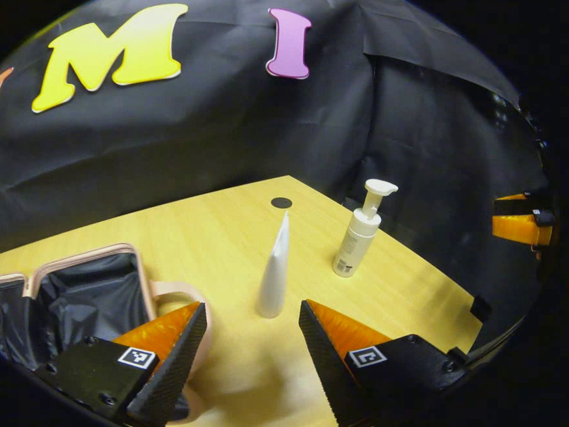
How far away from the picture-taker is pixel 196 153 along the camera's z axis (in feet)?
1.402

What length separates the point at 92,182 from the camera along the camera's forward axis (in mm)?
294

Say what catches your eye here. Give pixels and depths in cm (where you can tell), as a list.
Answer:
- pink suitcase (69, 288)
- wooden table (232, 242): 37.5 cm
- white pump bottle (360, 232): 27.4 cm
- white tube (276, 271): 19.4 cm

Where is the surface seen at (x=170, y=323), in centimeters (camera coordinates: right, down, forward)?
(-6.6, 7.4, 9.2)

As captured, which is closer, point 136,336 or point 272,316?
point 136,336

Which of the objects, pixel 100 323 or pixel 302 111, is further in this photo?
pixel 302 111

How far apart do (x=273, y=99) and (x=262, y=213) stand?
331 millimetres

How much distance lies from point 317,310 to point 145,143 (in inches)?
17.45

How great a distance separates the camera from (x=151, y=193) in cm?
41.1

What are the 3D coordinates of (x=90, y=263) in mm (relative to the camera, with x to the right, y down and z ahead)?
(-291, 86, 199)

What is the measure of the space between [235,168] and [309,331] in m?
0.488

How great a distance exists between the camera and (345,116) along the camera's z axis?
60.0 centimetres

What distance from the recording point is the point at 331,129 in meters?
0.611

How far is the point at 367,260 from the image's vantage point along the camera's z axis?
370 millimetres

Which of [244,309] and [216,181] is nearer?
[244,309]

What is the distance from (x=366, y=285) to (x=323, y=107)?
1.836 ft

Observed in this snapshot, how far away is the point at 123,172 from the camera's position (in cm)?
33.6

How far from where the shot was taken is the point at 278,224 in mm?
442
